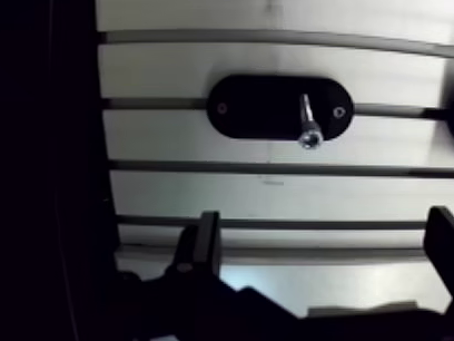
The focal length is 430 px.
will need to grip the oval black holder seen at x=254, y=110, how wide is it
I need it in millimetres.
44 mm
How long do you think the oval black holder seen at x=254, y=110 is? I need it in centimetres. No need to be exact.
10 cm
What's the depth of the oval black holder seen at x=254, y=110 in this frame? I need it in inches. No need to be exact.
11 in
